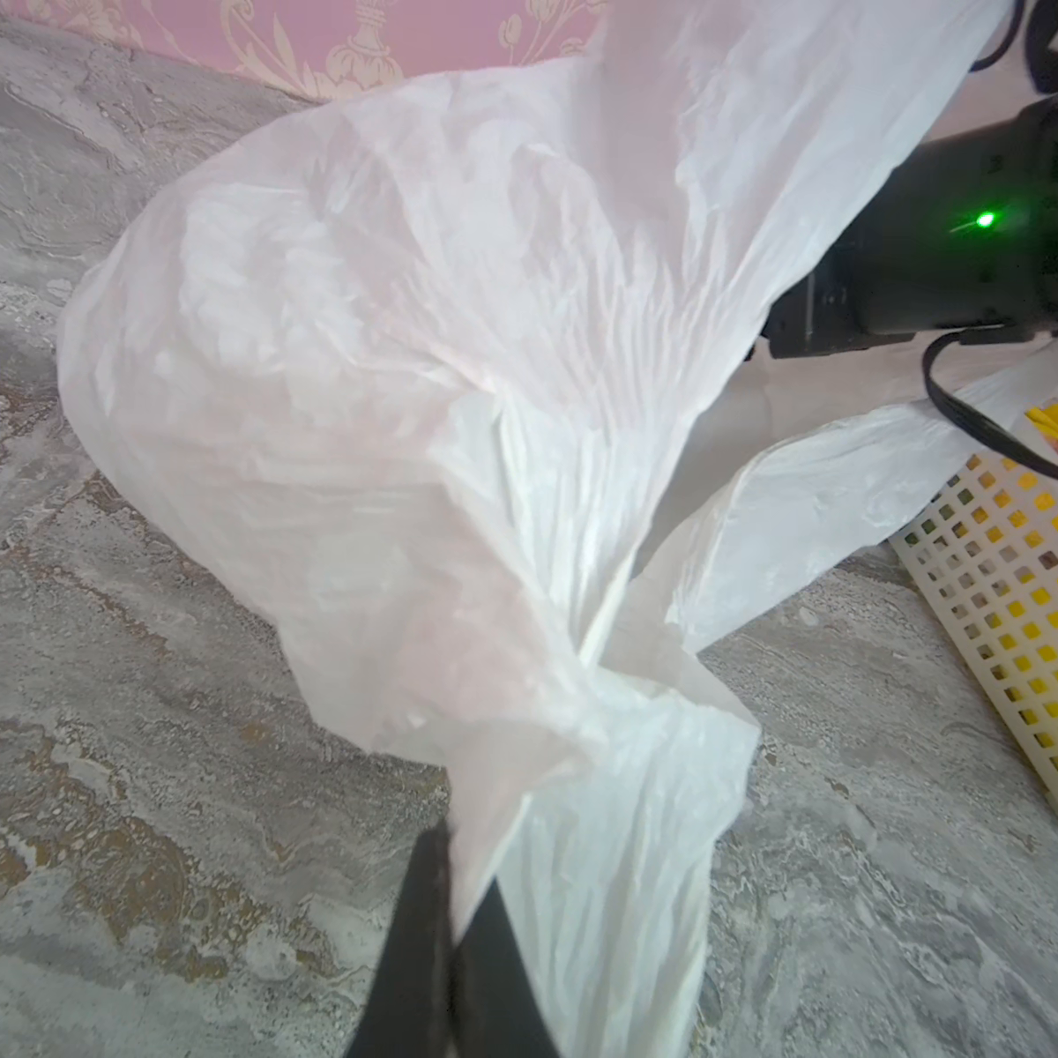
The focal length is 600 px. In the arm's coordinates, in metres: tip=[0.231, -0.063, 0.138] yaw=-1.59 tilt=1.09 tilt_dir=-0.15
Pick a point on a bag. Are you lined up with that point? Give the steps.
Bag: pixel (403, 343)
Spot straight below the gripper: (349, 914)
Gap right in the picture ≈ -0.015 m, after correcting for the viewing angle (in raw pixels, the point is right of the landing spot)
Gap up in the picture ≈ 0.085 m
Picture right, in the arm's axes = (cos(yaw), sin(yaw)) = (cos(-1.59), sin(-1.59)) = (-0.019, -1.000)
Picture up, in the arm's axes = (-sin(yaw), cos(yaw)) = (1.000, -0.019)
Move = gap right · picture right + gap up · picture up = -0.015 · (-0.019, -1.000) + 0.085 · (1.000, -0.019) = (0.085, 0.013) m
New position = tip + move = (0.231, -0.063) + (0.085, 0.013) = (0.316, -0.050) m
Distance to move = √(0.085² + 0.013²) = 0.086 m
Lined up (within 0.02 m)? 0.086 ≥ 0.02, so no
